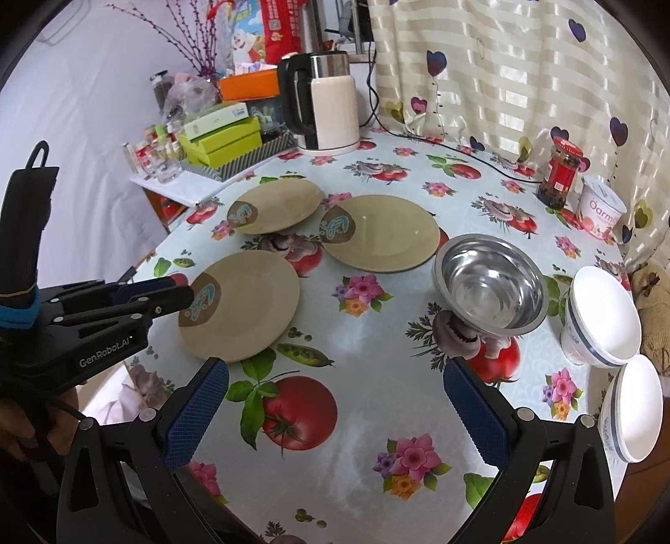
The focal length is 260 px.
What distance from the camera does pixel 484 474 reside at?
0.456 ft

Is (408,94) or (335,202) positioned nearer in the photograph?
(335,202)

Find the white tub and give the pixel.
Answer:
(601, 208)

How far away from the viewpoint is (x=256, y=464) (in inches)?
6.62

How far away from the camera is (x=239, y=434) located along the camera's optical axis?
0.610 ft

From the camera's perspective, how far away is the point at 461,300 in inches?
9.73

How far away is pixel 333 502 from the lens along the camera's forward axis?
0.476 ft

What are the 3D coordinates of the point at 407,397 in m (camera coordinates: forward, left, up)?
(0.196, -0.062, -0.095)

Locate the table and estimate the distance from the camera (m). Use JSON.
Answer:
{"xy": [369, 419], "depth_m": 0.189}

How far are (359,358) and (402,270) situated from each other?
10.2cm

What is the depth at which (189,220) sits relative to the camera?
1.336ft

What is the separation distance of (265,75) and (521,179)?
2.122ft

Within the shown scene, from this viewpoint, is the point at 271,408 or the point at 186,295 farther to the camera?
the point at 271,408

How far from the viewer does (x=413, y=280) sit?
272mm

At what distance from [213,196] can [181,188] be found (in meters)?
0.14

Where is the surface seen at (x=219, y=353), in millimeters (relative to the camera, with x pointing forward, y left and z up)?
(230, 113, -68)

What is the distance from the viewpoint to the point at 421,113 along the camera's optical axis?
523 mm

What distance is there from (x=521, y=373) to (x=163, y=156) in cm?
90.8

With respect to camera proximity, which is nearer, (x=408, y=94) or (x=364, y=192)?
(x=364, y=192)
